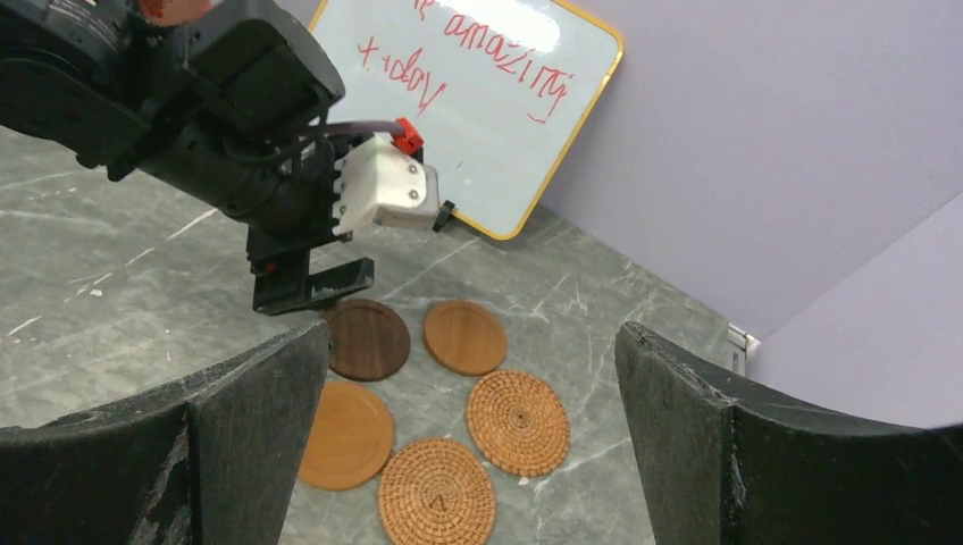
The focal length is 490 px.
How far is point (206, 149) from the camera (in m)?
0.28
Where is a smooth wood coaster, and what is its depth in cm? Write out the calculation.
Position in the image: (352, 430)
Edge pixels: (336, 490), (366, 389)
Size in pixels = sqrt((366 - 336)**2 + (490 - 389)**2) = 105 px
Real size ~ 8.4 cm
Distance from the camera = focal length * real size / size in pixels = 490 * 8.4 / 105 = 39.2 cm
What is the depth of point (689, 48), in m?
0.55
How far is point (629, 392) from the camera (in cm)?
13.1
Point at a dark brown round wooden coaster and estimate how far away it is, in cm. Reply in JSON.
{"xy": [369, 329], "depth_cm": 47.5}
